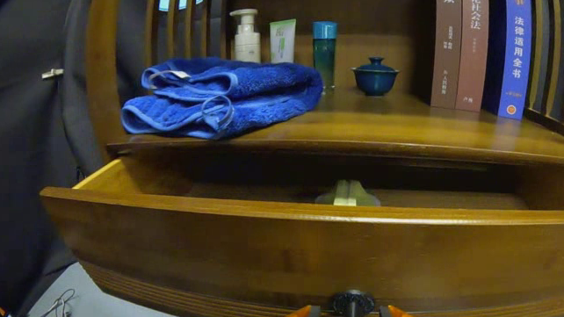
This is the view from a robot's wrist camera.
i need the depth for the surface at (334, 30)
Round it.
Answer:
Around 16 in.
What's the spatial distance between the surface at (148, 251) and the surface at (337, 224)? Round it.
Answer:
Around 5 in.
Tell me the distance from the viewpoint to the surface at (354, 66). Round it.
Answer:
Around 20 in.
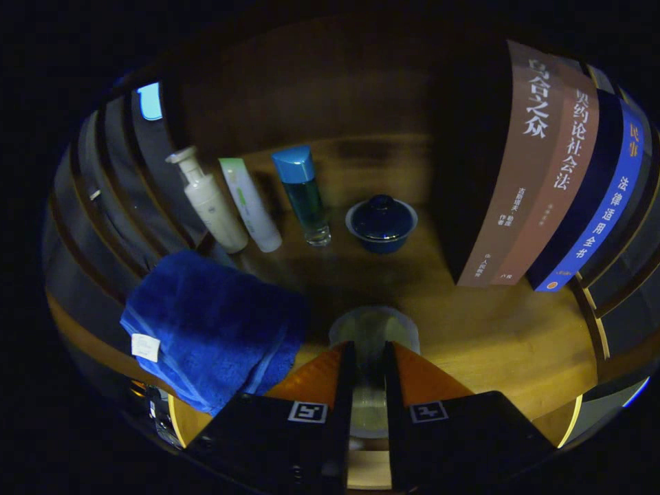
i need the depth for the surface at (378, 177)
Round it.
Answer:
Around 11 in.
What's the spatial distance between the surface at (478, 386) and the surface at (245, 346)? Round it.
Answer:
Around 8 in.
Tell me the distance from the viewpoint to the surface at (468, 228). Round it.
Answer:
Around 7 in.
